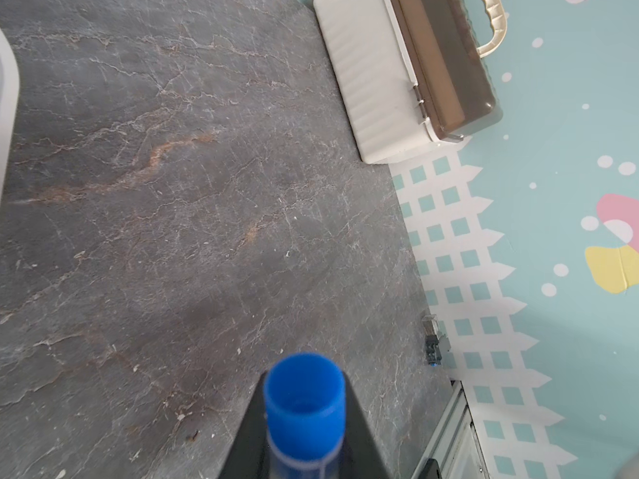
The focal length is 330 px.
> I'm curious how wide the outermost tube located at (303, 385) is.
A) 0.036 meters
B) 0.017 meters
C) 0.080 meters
B) 0.017 meters
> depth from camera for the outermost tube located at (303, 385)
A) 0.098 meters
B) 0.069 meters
B) 0.069 meters
